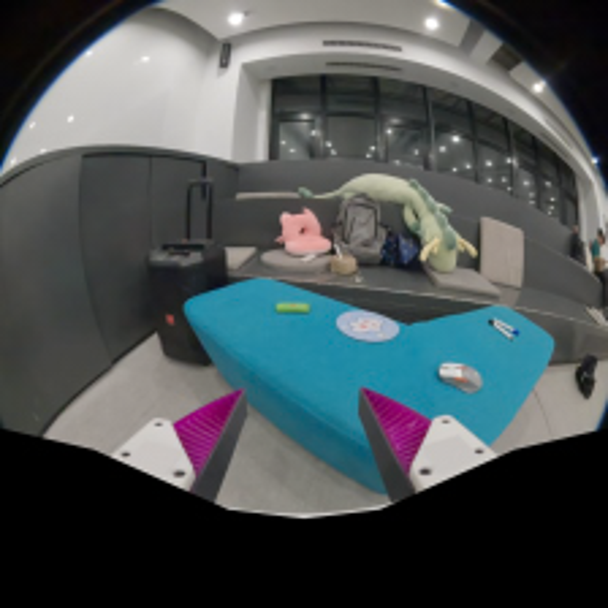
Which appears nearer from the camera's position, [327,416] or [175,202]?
[327,416]

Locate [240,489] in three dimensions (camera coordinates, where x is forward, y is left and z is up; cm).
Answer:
(55.8, 20.5, -59.8)

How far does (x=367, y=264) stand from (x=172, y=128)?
2416 mm

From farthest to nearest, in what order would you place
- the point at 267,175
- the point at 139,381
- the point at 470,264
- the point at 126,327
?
1. the point at 267,175
2. the point at 470,264
3. the point at 126,327
4. the point at 139,381

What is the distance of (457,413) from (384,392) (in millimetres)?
176

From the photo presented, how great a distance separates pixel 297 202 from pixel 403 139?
210.7 cm

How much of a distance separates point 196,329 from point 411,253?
122.0 centimetres

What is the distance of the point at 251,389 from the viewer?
68.0 centimetres

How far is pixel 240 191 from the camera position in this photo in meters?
2.096

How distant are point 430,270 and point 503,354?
2.750ft

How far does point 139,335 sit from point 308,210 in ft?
4.413

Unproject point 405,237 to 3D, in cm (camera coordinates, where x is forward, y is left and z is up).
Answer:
(145.8, -68.3, 44.1)

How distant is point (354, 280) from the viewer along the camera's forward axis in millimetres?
1166

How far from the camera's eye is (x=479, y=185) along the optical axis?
62.93 inches

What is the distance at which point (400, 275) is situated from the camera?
127.7cm

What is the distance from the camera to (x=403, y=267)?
4.777ft

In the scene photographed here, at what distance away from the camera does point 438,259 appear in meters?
1.203

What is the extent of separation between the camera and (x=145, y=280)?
116.7 cm

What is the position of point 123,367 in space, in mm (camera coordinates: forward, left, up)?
(972, 985, -353)

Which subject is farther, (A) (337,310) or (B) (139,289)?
(B) (139,289)

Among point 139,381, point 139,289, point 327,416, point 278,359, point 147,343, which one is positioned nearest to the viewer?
point 327,416

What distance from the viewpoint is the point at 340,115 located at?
7.699ft

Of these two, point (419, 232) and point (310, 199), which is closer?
point (419, 232)
